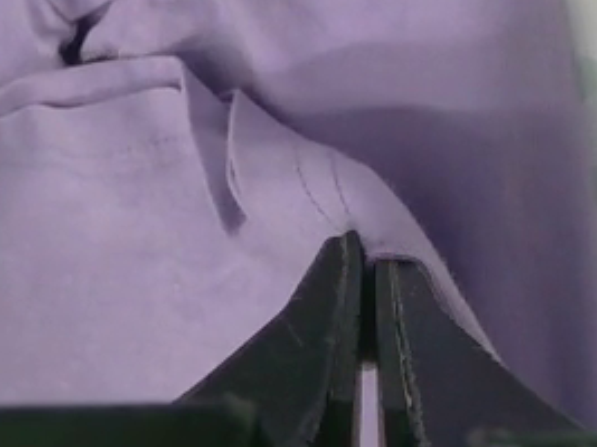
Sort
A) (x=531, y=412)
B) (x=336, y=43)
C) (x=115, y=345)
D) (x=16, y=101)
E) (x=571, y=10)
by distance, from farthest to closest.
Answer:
(x=115, y=345) > (x=16, y=101) > (x=336, y=43) > (x=571, y=10) > (x=531, y=412)

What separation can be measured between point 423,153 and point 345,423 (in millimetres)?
120

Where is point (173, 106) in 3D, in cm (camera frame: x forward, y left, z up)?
(21.1, 2.9, 2.8)

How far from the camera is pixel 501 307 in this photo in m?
0.192

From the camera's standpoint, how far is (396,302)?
0.367ft

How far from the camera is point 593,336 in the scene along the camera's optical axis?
19.2 centimetres

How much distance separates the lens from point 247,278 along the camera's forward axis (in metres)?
0.220

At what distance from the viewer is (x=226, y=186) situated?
20.2 cm

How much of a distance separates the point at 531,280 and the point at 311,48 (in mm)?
70

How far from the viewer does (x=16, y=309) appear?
266 mm

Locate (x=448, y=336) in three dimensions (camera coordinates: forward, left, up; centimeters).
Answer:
(10.0, -1.7, -1.3)

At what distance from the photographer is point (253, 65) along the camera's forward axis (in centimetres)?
20.3

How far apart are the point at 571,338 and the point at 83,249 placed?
5.18 inches

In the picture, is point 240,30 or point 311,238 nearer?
point 311,238

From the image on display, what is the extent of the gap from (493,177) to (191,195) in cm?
7.7

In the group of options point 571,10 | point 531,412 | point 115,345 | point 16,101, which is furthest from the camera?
point 115,345

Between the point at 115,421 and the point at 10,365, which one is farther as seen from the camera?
the point at 10,365

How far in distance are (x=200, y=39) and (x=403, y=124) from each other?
0.181 ft

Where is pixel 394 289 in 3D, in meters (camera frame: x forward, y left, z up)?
(0.117, -0.013, -0.009)

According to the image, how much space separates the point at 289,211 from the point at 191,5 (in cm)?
5.9

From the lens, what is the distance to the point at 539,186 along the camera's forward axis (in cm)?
18.1

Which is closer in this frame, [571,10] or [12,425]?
[12,425]

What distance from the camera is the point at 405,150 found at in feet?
0.626
